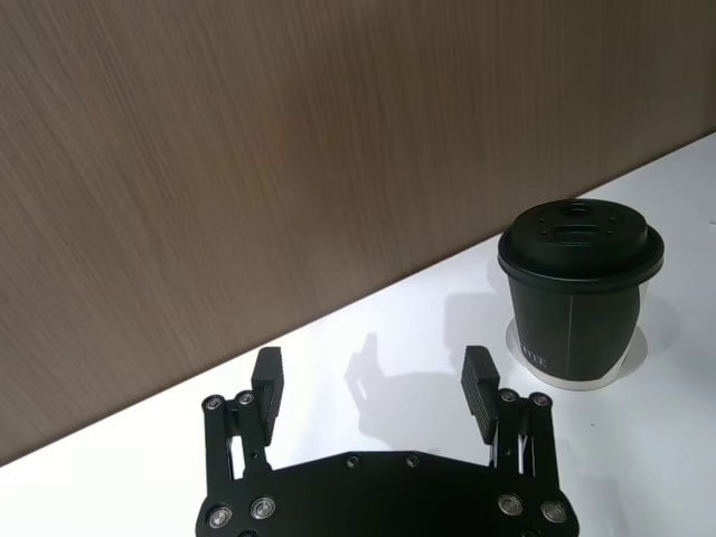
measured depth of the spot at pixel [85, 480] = 0.304 m
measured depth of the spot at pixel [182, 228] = 0.332 m
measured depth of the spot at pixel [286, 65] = 0.321 m
